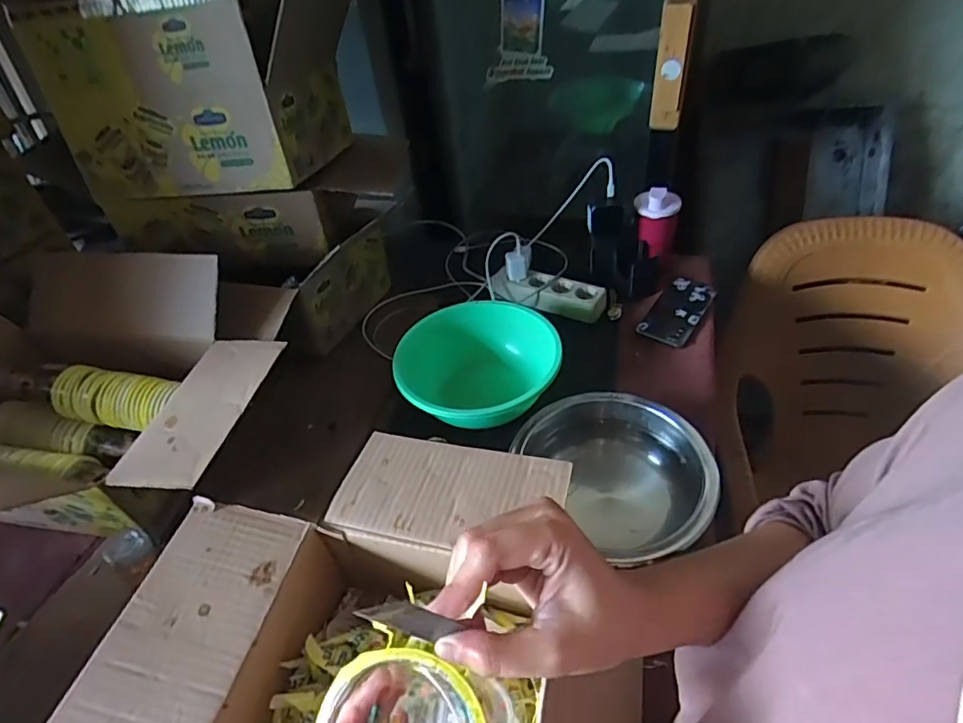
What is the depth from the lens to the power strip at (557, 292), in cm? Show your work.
Opposite edges: (491, 278), (606, 307)
Physical span across the view ≈ 20.6 cm
Apparent span = √((606 - 491)² + (307 - 278)²) = 119 px
Focal length ≈ 550 px
Depth = focal length × physical span / apparent span = 550 × 20.6 / 119 = 95.2 cm
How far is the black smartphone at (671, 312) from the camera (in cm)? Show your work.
Opposite edges: (696, 280), (658, 342)
Physical span across the view ≈ 12.0 cm
Apparent span = √((696 - 658)² + (342 - 280)²) = 73 px
Depth = focal length × physical span / apparent span = 550 × 12.0 / 73 = 90.4 cm
